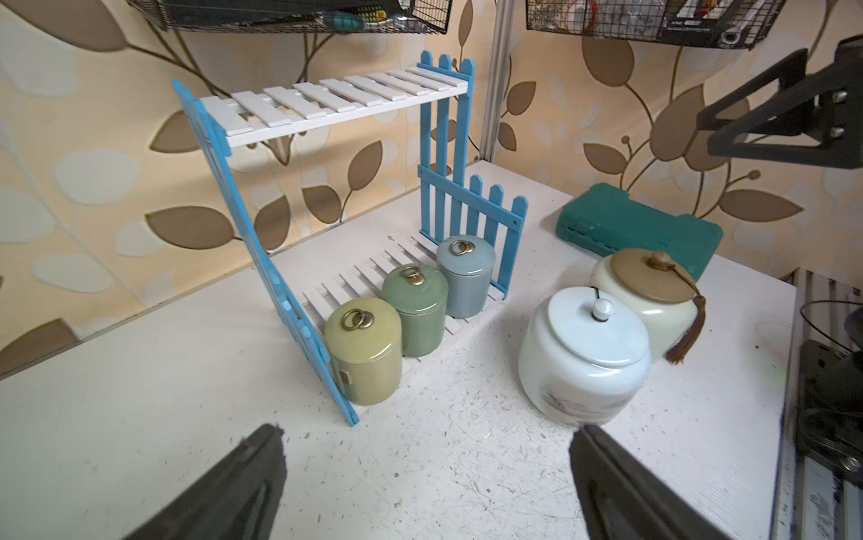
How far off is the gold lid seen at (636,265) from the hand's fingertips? Approximately 39.8 centimetres.
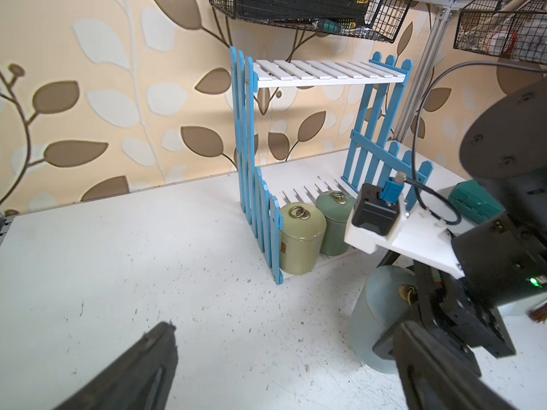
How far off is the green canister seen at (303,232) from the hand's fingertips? Approximately 24.1 centimetres.
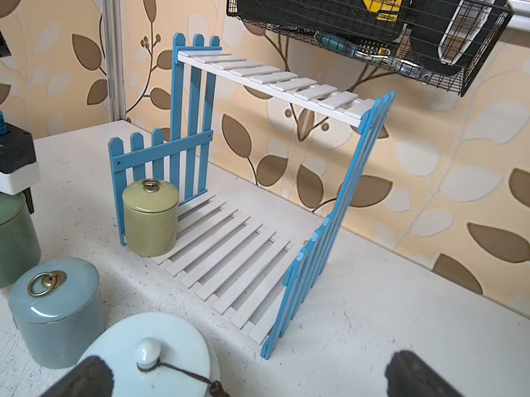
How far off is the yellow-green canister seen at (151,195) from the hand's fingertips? Approximately 34.8 centimetres.
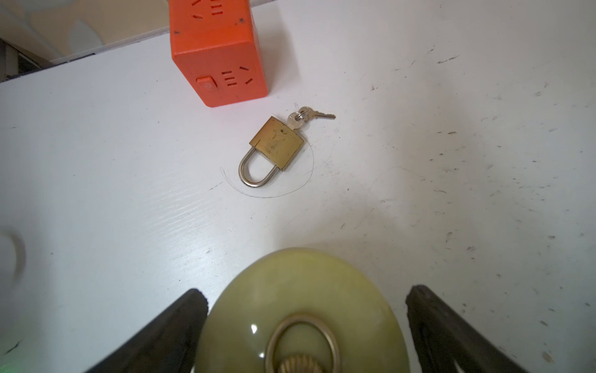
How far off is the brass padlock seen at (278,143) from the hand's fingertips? Approximately 11.4 centimetres.
